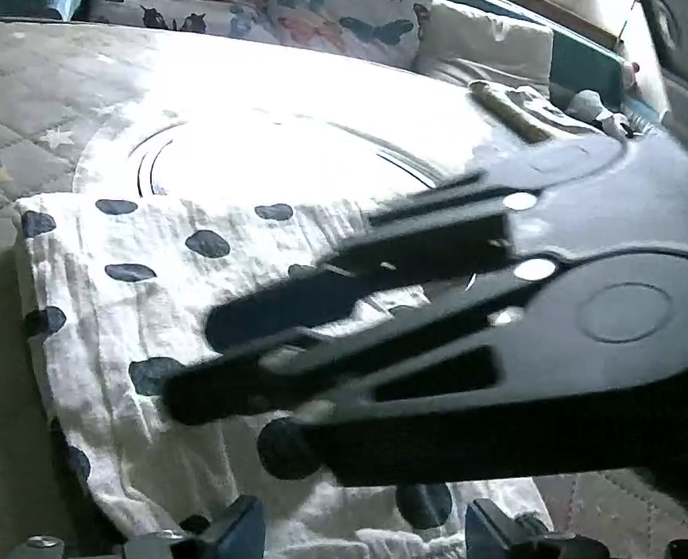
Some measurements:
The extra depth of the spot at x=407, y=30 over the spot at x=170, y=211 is 66.2 in.
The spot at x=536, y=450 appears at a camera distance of 3.7 in.
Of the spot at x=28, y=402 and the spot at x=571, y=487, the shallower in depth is the spot at x=28, y=402.
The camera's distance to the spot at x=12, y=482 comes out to 6.7 in.
